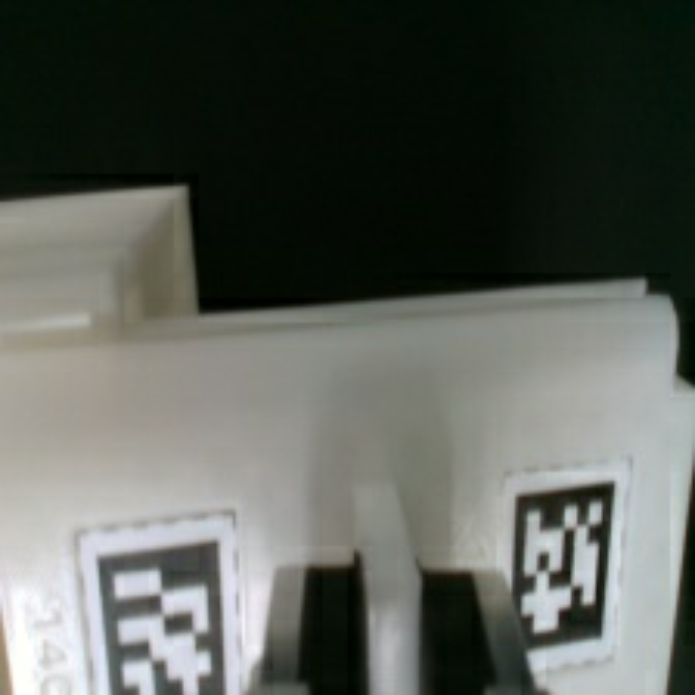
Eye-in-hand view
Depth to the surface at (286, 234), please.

Approximately 13.2 centimetres.

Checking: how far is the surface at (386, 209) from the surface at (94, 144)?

About 7.5 centimetres, straight-line.

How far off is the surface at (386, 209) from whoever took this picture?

The camera is 13.5 centimetres from the surface at (386, 209).

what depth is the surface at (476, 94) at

Roughly 13.2 centimetres.

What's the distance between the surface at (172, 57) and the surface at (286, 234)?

Around 3.7 centimetres.

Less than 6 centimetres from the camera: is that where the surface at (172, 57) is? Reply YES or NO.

NO

